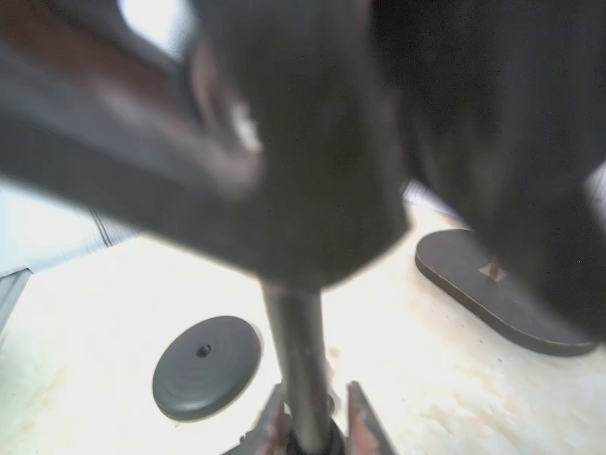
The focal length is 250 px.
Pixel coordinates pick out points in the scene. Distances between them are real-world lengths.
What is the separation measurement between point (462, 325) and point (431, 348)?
5.1 cm

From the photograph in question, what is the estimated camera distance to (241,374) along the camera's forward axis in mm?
252

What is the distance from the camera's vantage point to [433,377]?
0.760ft

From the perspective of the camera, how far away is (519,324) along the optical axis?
243 millimetres

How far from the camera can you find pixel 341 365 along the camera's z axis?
258 millimetres

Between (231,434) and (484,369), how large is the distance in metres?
0.244

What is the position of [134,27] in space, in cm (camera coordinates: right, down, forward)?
(-3.5, -3.8, 5.7)

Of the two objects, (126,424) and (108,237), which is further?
(108,237)

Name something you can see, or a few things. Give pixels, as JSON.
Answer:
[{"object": "upright pole", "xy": [298, 347]}]

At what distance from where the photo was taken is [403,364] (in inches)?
9.76

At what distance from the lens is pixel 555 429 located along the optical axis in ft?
0.602

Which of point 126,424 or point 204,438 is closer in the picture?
point 204,438

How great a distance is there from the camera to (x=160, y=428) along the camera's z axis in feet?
0.770

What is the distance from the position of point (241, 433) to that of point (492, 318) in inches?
10.86

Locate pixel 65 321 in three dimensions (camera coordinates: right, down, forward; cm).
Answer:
(-33.9, 12.6, 37.9)

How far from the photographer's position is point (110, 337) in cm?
34.0

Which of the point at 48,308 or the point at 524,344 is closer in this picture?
the point at 524,344

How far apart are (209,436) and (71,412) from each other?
157 millimetres
